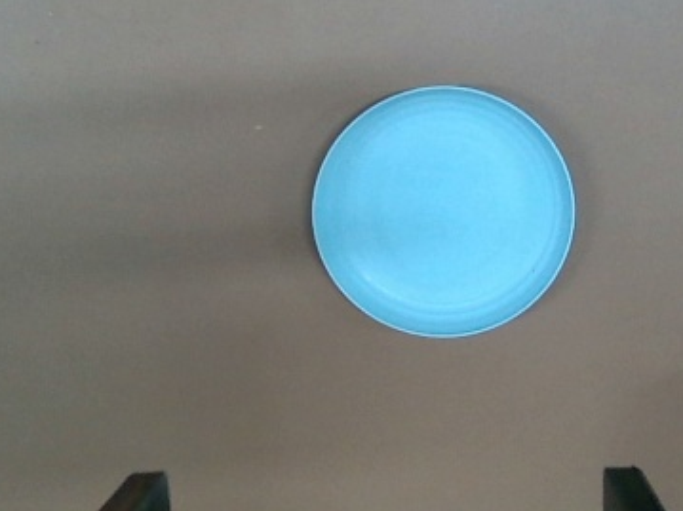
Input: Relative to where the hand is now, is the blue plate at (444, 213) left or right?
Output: right
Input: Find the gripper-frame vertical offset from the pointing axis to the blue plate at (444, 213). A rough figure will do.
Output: up by 1 centimetre
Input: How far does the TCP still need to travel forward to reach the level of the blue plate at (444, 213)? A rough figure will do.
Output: 42 centimetres
